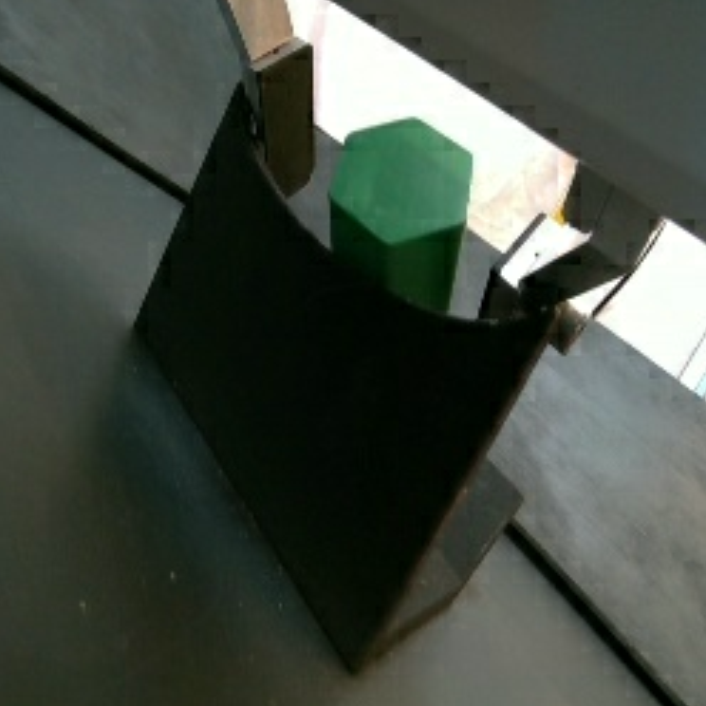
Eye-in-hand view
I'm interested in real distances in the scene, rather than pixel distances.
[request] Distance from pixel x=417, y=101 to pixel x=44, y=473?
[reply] 66.7 centimeters
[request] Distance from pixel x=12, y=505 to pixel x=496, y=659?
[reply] 14.4 centimeters
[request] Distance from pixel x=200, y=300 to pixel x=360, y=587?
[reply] 8.5 centimeters
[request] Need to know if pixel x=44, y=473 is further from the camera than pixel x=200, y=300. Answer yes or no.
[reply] no
